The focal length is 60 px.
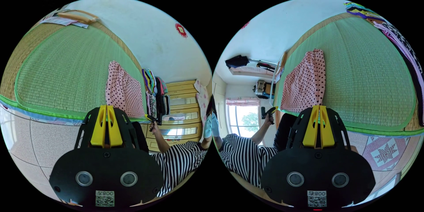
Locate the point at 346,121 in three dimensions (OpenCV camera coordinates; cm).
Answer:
(10.5, 5.3, 22.0)

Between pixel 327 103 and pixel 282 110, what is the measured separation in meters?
0.588

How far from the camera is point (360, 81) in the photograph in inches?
7.61

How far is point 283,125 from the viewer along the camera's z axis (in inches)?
23.53

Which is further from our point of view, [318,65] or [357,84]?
[318,65]

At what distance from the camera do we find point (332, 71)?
0.904 feet

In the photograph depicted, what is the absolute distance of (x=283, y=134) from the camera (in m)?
0.553

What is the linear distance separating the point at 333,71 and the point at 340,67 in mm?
40

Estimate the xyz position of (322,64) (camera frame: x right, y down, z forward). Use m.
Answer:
(0.017, -0.246, 0.305)

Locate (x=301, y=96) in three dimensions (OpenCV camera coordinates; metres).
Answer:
(-0.129, -0.080, 0.424)

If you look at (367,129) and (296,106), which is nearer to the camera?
(367,129)

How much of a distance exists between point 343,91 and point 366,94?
0.097m

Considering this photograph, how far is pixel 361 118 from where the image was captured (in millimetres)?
188

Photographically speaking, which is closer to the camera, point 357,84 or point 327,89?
point 357,84

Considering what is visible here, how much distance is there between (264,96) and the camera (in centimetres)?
255.7

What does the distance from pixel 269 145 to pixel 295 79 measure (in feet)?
15.671

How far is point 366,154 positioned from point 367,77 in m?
1.112

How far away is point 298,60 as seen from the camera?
547 mm

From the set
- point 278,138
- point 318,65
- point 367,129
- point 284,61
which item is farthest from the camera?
point 284,61

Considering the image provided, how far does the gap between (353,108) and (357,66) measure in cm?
17.8

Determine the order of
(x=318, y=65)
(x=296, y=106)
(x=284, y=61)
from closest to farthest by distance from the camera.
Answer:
(x=318, y=65), (x=296, y=106), (x=284, y=61)

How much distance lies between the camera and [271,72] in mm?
1758

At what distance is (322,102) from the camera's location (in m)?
0.306
